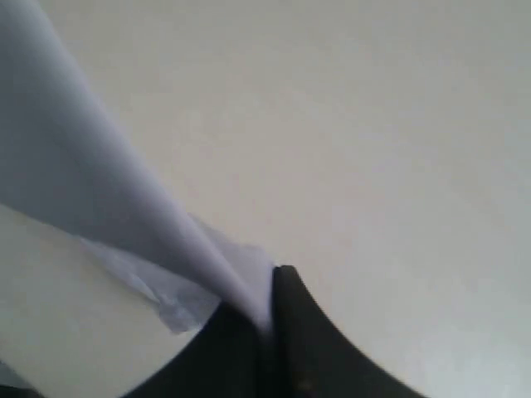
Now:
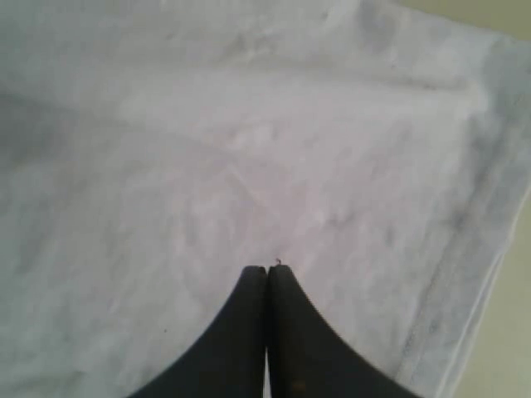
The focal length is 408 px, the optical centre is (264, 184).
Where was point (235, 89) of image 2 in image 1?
out of view
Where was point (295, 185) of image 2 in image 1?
[315, 45]
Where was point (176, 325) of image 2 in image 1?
[236, 90]
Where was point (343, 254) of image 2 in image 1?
[328, 88]
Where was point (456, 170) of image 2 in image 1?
[391, 69]
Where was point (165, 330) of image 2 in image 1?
[230, 90]
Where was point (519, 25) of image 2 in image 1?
[433, 15]
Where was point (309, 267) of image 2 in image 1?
[310, 88]
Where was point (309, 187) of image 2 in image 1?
[321, 50]
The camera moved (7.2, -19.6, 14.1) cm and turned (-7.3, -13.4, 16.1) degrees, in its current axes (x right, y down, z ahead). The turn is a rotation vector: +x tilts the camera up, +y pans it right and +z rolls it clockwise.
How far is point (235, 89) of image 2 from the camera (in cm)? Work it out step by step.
Match in image 1: out of view, so can't triangulate
Depth ≈ 19.5 cm
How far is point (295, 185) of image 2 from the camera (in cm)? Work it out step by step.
Match in image 1: (315, 45)
Lens distortion: small
Without the rotation = (315, 45) rotated by (7.3, 13.4, -16.1) degrees = (367, -48)
Shift in y = -48 − 185 = -233 px
Pixels from centre = -48 − 184 = -232 px
Depth = (focal length × move down − pixels from centre × move ahead) / shift = (408 × (-19.6) − (-232) × 14.1) / (-233) = (-7996.8 − (-3271.2)) / (-233) = -4725.6 / (-233) = 20.3 cm
